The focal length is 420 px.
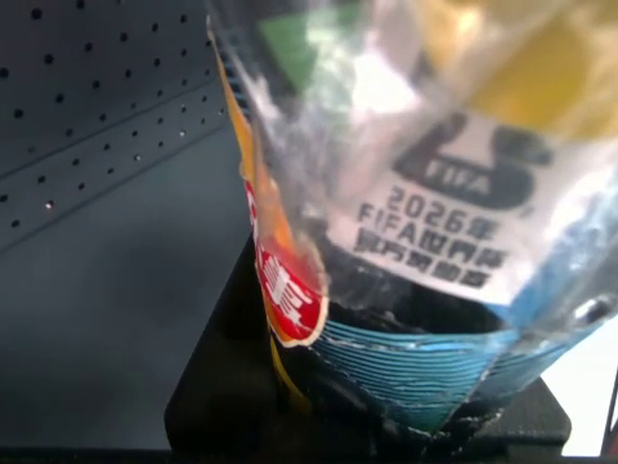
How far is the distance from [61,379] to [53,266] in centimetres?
7.6

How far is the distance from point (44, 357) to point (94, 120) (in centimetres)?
15.3

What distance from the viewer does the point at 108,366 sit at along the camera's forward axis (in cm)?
25.3

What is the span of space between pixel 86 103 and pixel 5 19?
6.8cm

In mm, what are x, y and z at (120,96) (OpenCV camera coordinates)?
(-128, -92, 285)

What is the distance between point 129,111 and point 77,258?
10.9 centimetres

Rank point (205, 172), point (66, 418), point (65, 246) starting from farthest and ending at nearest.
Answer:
point (205, 172) → point (65, 246) → point (66, 418)

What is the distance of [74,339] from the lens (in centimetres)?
25.7

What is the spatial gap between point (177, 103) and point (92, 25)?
0.099 m

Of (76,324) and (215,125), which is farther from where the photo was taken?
(215,125)

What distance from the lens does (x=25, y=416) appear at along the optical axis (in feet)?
0.741

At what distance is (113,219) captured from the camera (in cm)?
31.0

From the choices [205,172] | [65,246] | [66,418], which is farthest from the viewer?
[205,172]

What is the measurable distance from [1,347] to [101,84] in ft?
0.556

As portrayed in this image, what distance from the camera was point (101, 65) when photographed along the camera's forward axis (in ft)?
0.849

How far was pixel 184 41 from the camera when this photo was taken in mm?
304

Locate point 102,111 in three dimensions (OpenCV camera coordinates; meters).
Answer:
(-0.138, -0.080, 0.279)

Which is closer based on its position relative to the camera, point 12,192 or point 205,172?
point 12,192

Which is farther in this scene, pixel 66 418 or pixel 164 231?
pixel 164 231

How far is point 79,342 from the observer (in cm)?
25.7

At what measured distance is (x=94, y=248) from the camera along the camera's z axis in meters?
0.293

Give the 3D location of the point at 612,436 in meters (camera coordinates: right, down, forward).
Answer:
(0.332, 0.224, 0.456)

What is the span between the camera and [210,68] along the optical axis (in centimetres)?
34.5
